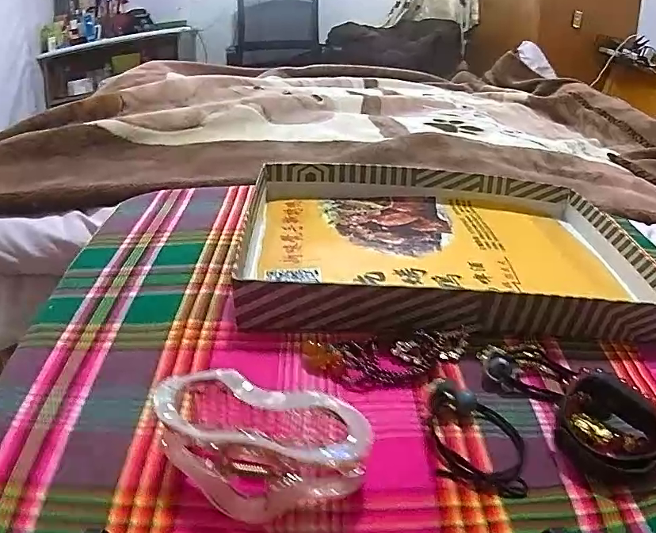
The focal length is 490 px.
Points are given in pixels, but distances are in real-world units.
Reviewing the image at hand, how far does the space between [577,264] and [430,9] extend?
2529 mm

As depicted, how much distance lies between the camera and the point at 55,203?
0.539m

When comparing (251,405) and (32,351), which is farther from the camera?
(32,351)

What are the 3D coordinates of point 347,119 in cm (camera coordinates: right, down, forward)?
(4.0, -31.4, 99.6)

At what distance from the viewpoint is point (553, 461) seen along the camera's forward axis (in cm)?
20.9

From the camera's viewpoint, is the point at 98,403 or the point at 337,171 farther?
the point at 337,171

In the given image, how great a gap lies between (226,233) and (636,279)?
35.5cm

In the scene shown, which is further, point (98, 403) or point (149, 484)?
point (98, 403)

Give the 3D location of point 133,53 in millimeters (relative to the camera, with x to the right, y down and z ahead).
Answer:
(-949, -1136, 2175)

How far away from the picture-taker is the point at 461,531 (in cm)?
17.4

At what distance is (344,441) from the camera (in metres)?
0.181

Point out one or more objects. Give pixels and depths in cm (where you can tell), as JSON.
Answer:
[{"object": "clear pinkish heart-shaped glass dish", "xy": [264, 446]}, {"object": "brown blanket", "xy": [335, 138], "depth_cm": 85.9}]

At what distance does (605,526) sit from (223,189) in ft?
1.478

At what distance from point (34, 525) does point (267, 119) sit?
881 mm

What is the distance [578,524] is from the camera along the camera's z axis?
0.174 metres

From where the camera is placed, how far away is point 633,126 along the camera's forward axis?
1.277m

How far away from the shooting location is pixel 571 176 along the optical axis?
872mm

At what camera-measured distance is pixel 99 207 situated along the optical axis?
1.808 ft
